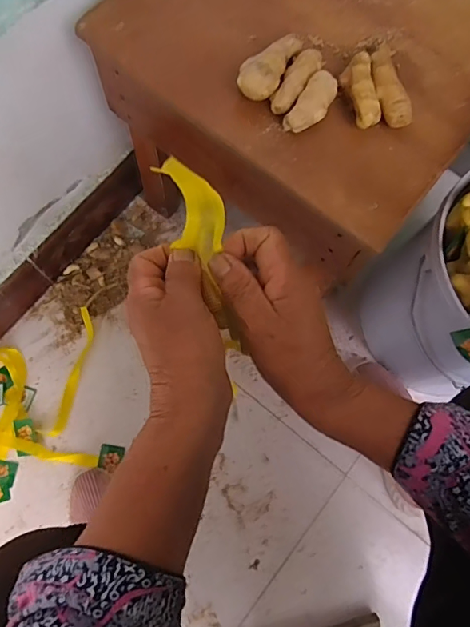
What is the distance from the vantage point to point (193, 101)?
0.48 metres

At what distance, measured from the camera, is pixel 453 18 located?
0.54 m

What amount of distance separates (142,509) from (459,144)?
1.509 ft

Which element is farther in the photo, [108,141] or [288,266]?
[108,141]

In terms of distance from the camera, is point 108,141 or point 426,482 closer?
point 426,482

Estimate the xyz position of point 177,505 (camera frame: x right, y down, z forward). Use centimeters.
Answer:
(-3.3, 10.8, 26.0)

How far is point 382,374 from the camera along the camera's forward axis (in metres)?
0.75

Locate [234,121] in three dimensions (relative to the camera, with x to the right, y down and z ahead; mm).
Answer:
(-1, -195, 472)

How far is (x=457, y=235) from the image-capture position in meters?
0.55

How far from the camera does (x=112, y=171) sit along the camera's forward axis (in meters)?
0.75

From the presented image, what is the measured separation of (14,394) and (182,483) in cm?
60.5

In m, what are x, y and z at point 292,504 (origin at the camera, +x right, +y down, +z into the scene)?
(0.093, 0.308, 0.748)

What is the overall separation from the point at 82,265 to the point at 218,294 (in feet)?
1.93

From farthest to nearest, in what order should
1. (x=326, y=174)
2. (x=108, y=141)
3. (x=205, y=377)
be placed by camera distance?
(x=108, y=141) → (x=326, y=174) → (x=205, y=377)

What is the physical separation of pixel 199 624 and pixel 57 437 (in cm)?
36.0

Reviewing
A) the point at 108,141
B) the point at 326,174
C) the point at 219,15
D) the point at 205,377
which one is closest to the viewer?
the point at 205,377

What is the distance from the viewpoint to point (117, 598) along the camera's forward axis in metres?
0.23

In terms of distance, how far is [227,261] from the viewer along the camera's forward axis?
0.958 feet

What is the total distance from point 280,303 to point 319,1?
443 millimetres

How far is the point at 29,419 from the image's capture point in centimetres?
74.8

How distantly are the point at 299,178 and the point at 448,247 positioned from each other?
219 millimetres

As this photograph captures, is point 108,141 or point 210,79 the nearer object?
point 210,79

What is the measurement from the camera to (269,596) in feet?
2.33
